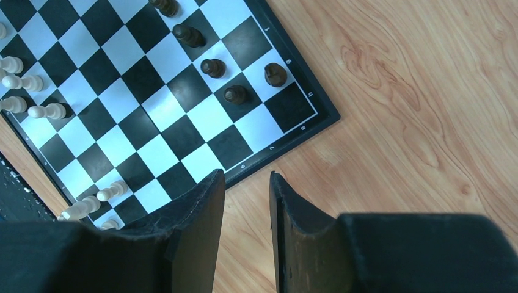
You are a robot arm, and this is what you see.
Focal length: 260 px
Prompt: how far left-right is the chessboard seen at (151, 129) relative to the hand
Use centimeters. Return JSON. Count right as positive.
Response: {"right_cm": -9.2}

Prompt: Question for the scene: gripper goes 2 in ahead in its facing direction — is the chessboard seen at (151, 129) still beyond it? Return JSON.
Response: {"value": true}

